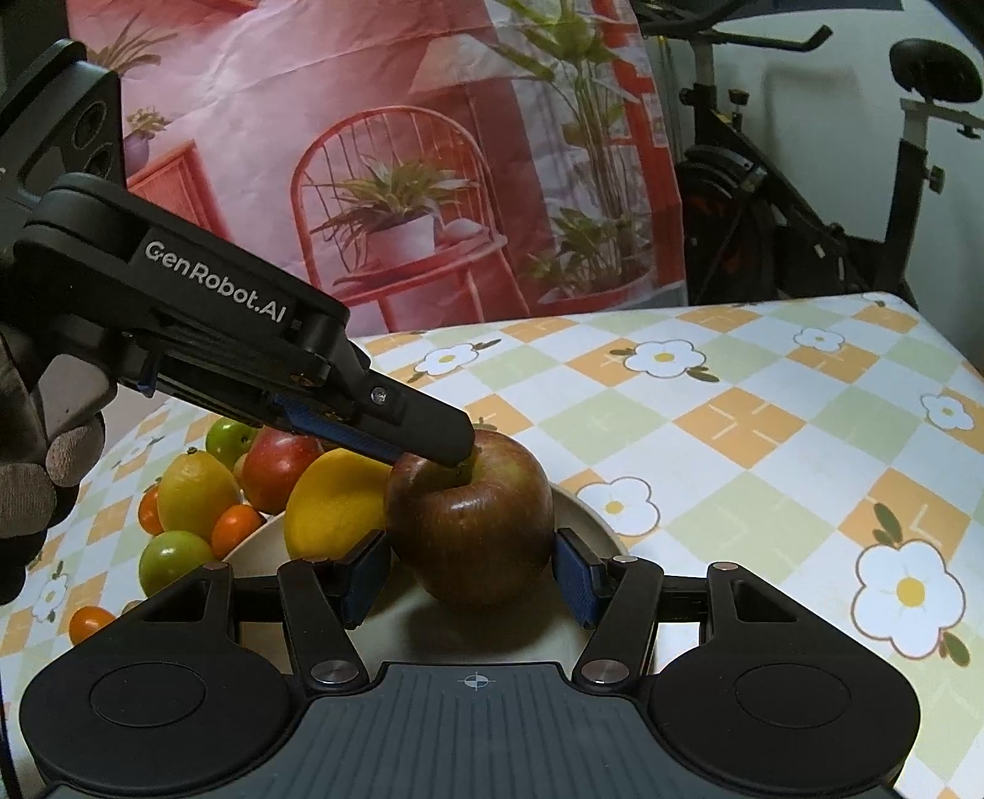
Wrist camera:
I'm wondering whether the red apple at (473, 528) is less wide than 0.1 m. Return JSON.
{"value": true}
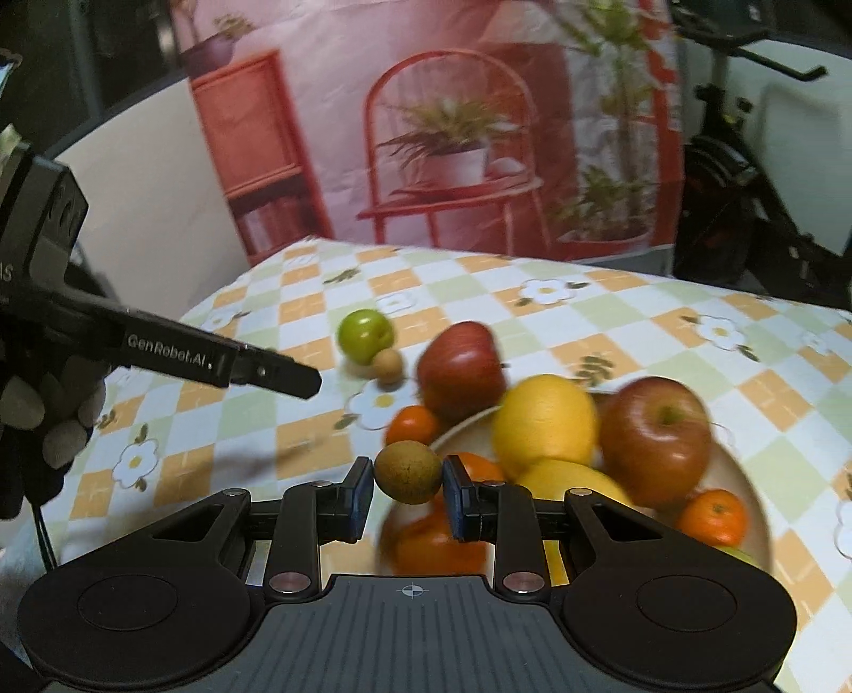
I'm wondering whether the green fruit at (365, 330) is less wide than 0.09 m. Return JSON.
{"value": true}
